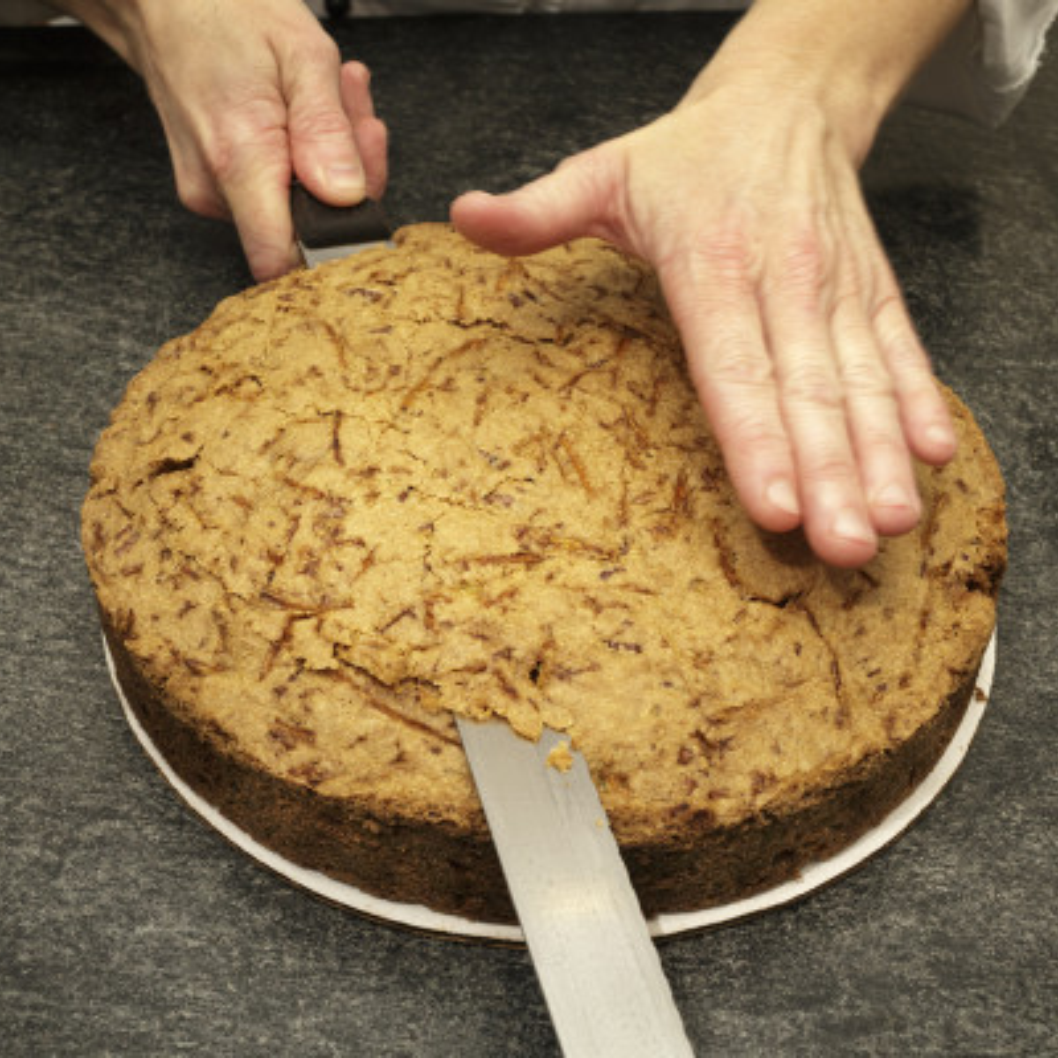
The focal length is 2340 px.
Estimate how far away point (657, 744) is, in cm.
59.5
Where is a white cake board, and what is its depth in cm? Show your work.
Pixel: (654, 921)
Edge pixels: (194, 810), (924, 810)
Apparent span = 924 − 194 = 730 px
True span ≈ 19.7 cm
Distance from the camera = focal length × true span ÷ apparent span = 2340 × 19.7 ÷ 730 = 63.1 cm
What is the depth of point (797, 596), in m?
0.622
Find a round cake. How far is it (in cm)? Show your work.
Pixel: (511, 583)
Edge pixels: (99, 472), (964, 710)
Apparent span = √((964 − 99)² + (710 − 472)²) = 897 px
True span ≈ 23.9 cm
Distance from the camera = focal length × true span ÷ apparent span = 2340 × 23.9 ÷ 897 = 62.3 cm
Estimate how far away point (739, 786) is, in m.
0.594
